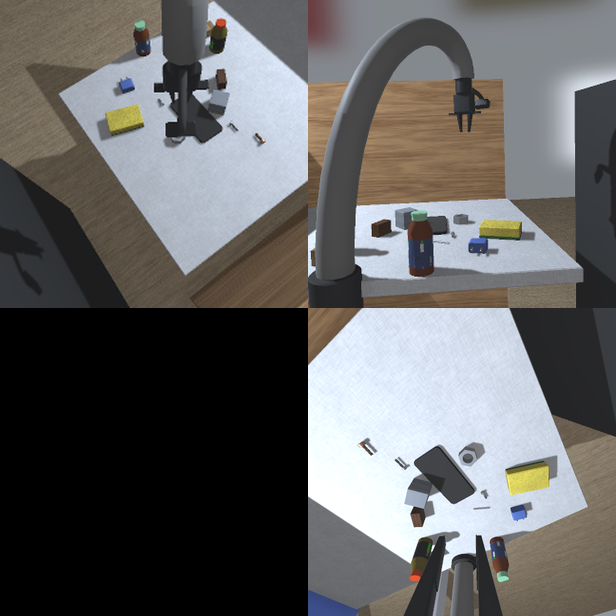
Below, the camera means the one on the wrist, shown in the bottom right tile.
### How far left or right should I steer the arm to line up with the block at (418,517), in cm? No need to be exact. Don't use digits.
fourteen centimetres to the left

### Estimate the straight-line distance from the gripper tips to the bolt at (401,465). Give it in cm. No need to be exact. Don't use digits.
thirty-one centimetres

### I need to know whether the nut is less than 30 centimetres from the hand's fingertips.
yes

